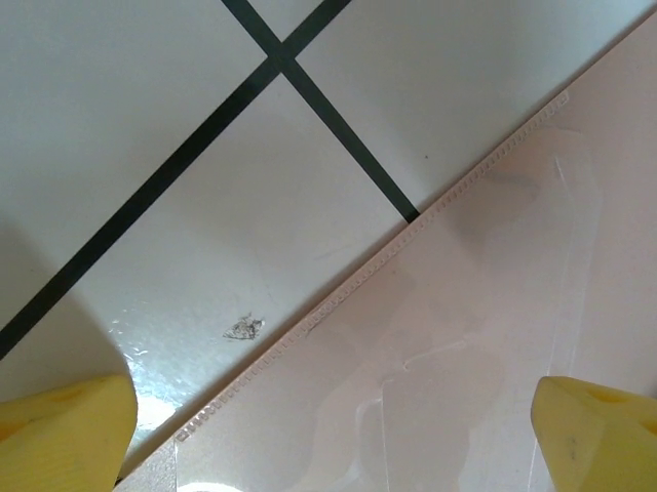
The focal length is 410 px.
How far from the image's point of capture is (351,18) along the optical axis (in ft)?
0.285

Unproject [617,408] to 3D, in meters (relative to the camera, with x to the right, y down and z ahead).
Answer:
(0.053, 0.029, 0.073)

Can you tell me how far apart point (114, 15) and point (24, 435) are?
2.88 inches

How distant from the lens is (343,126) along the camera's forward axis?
0.306 ft

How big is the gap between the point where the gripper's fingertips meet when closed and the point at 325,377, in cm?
1.8

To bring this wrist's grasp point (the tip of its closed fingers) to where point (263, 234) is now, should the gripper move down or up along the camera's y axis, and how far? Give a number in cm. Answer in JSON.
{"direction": "up", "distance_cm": 3.7}

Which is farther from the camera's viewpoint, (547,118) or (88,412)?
(547,118)

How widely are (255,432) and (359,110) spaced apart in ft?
0.286

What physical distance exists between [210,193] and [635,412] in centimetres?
9.1

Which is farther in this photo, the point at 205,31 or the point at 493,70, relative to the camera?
the point at 493,70

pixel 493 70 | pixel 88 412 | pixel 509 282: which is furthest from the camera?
pixel 509 282

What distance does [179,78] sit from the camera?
79mm

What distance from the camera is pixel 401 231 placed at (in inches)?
4.20

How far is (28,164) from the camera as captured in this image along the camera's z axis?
0.244 feet

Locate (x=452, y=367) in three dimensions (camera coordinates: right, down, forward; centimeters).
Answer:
(4.0, 3.8, 12.8)

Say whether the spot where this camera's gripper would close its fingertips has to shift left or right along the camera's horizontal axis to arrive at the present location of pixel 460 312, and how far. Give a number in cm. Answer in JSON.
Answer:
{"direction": "right", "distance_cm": 3.9}

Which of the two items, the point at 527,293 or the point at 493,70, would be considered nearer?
the point at 493,70

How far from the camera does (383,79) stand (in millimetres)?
93

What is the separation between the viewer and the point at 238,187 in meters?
0.089

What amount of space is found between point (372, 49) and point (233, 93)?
0.033 m

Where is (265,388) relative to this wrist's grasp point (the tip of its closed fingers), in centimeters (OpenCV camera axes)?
(-1.7, 0.2, 1.2)

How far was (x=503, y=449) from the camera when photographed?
0.151 meters

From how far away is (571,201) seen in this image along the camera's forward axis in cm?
12.6

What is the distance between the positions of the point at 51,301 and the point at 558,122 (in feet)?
0.443

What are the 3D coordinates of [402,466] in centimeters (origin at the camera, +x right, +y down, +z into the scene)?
(2.5, 7.3, 13.4)

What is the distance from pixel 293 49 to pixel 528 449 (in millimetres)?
164

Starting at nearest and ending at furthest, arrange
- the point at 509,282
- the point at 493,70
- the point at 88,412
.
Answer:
the point at 88,412 < the point at 493,70 < the point at 509,282
